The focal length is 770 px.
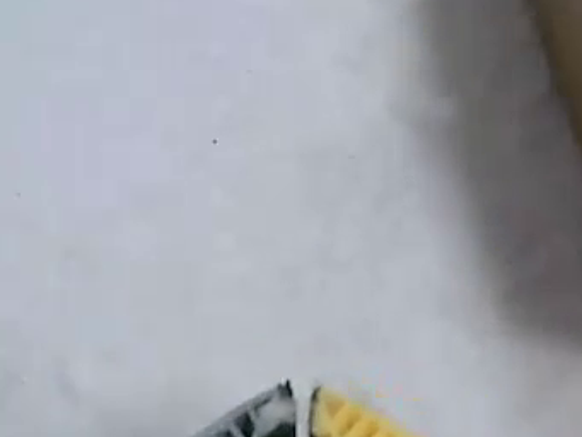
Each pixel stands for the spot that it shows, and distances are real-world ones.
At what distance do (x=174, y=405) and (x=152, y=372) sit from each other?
1.2 cm

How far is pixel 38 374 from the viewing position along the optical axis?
0.215 m

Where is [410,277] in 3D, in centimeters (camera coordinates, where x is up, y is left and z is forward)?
(-1.6, -3.3, 20.7)

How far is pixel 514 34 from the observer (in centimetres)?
24.6

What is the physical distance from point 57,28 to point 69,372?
13.5 centimetres

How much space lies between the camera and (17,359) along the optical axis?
21.8cm

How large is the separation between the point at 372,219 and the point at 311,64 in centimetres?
6.5

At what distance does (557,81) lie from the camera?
0.230m

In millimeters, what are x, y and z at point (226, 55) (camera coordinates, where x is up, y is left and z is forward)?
(55, 22, 265)

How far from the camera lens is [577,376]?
185 millimetres

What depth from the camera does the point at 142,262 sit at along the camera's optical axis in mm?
227

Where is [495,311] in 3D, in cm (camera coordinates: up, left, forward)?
(-2.4, -5.4, 19.8)

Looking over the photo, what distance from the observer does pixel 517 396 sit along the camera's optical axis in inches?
7.30

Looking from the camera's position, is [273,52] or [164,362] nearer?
[164,362]

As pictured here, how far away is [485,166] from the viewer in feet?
0.727

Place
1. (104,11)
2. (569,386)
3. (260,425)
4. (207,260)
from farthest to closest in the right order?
(104,11)
(207,260)
(569,386)
(260,425)

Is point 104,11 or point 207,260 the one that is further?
point 104,11

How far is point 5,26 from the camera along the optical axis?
293mm

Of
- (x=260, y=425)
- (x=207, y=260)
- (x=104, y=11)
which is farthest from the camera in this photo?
(x=104, y=11)

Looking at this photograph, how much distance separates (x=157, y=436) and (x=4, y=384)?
4.7cm

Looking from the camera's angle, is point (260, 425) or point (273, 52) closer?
point (260, 425)

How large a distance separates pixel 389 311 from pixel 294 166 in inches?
2.26

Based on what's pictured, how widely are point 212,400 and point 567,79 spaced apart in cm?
13.4
